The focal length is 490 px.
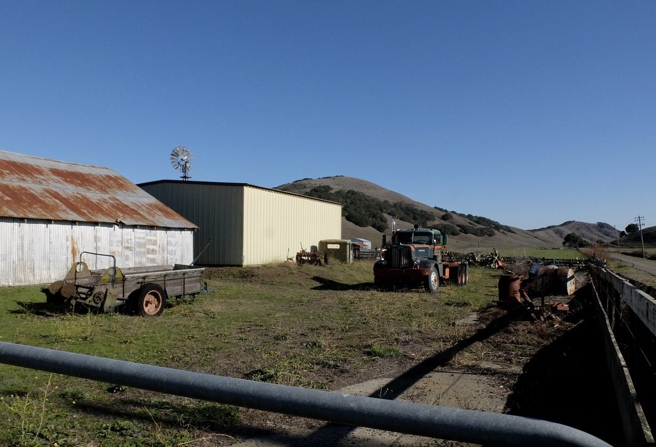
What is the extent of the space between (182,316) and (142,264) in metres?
9.75

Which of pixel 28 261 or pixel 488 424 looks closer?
pixel 488 424

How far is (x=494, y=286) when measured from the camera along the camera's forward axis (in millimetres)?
20984

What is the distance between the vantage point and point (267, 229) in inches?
1060

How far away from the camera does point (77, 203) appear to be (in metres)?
18.9

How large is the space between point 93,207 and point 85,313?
30.6 feet

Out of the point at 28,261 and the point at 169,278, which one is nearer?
the point at 169,278

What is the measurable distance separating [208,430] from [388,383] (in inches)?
104

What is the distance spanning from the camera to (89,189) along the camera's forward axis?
20875mm

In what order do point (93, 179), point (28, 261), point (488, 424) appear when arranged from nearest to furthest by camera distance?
1. point (488, 424)
2. point (28, 261)
3. point (93, 179)

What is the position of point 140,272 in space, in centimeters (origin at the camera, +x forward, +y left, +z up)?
(1368, 522, -137)

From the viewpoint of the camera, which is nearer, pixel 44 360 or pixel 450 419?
pixel 450 419

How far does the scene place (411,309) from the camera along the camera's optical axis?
13133 millimetres

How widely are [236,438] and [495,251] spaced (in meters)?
33.9

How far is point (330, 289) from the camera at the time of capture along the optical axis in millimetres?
19688

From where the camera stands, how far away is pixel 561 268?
12.4 metres

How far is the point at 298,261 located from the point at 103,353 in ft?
68.2

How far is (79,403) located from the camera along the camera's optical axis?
495 cm

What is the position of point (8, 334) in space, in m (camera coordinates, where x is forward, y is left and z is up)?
(8.66, 5.62, -1.95)

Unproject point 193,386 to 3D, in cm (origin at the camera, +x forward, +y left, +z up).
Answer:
(173, 47, -57)

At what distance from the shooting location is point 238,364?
23.2 feet

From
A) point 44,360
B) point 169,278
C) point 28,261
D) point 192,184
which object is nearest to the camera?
point 44,360

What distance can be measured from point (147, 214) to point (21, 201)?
212 inches
